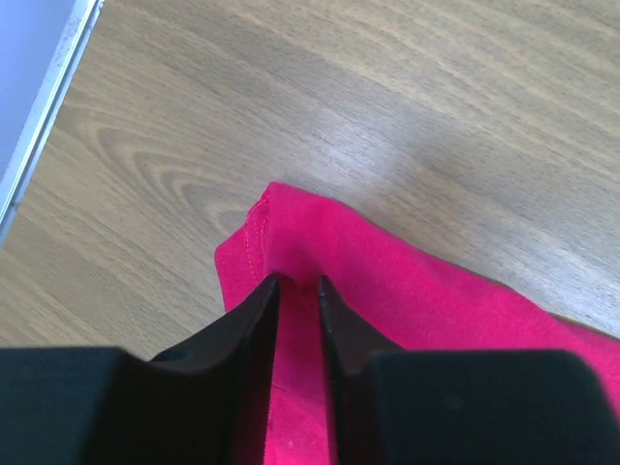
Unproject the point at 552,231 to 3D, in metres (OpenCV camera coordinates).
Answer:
(0.090, -0.002, 0.140)

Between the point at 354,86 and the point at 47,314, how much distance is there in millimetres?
190

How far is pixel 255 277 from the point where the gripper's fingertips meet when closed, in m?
0.022

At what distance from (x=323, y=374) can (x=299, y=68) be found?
0.142 metres

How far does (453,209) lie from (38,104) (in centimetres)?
19.9

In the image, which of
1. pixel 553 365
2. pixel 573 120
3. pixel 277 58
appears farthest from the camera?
pixel 277 58

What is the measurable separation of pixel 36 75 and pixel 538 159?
225 mm

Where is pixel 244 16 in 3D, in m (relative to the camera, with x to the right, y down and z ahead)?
(-0.028, -0.092, 0.157)

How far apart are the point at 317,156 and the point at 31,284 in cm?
16.5

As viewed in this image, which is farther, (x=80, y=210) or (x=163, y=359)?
(x=80, y=210)

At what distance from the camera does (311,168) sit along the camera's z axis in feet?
0.517

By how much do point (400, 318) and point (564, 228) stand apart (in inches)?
2.73

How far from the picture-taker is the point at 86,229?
185mm

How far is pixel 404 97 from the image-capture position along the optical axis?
147 millimetres

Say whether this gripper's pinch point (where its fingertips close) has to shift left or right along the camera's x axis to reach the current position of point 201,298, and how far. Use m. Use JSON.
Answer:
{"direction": "left", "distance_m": 0.045}

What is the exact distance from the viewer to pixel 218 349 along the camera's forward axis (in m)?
0.079

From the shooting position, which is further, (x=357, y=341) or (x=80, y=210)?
(x=80, y=210)

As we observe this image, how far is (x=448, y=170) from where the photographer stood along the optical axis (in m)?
0.146

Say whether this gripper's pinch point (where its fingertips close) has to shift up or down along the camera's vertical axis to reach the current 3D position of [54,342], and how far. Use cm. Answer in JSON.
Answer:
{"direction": "down", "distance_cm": 3.6}

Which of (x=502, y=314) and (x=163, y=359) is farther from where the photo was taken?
(x=502, y=314)

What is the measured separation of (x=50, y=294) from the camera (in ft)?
0.636

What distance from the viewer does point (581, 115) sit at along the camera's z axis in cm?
13.5

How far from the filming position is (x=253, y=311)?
0.105 meters

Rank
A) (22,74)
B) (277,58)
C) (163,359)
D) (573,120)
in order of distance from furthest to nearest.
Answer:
(22,74)
(277,58)
(573,120)
(163,359)

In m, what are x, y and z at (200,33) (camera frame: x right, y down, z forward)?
(-0.048, -0.088, 0.162)

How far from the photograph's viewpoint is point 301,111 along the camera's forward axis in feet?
0.512

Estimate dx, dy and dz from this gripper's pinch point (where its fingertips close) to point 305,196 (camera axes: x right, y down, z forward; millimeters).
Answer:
(4, -35, 6)
